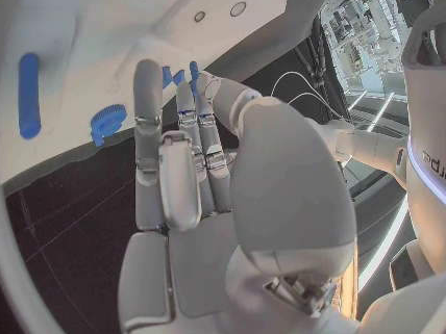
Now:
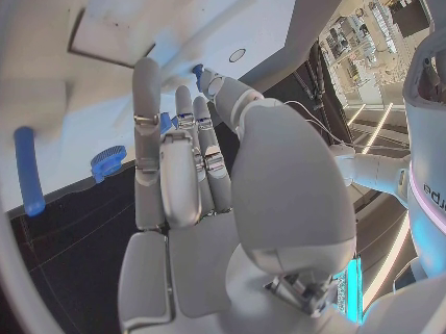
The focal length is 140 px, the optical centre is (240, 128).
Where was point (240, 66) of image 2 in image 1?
[240, 25]
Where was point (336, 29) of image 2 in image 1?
[339, 13]
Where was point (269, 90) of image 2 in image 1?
[269, 65]
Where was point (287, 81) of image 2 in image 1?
[287, 56]
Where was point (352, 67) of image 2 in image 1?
[355, 52]
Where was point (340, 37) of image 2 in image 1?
[344, 22]
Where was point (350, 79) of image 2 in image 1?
[352, 64]
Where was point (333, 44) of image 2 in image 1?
[337, 27]
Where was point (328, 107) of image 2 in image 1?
[329, 87]
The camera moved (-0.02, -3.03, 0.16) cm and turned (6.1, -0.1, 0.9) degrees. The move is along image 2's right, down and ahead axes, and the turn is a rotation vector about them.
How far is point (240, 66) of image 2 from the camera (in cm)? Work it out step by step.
Same point in image 1: (240, 25)
Lens distortion: too large to triangulate
Depth ≈ 20.8 cm
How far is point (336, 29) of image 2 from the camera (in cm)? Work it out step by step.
Same point in image 1: (339, 13)
Lens distortion: too large to triangulate
Depth ≈ 242.2 cm
